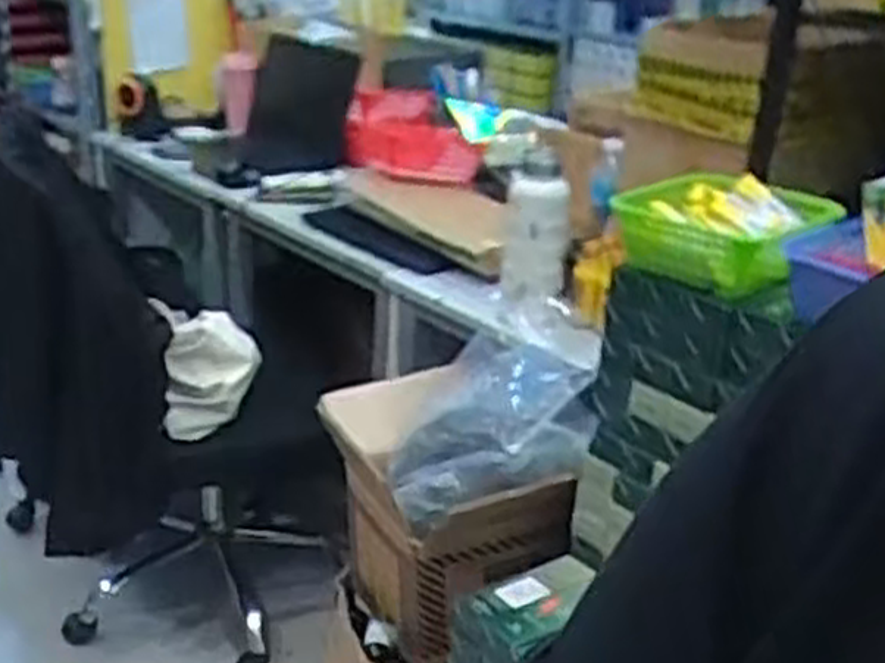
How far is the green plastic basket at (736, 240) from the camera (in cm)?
127.8
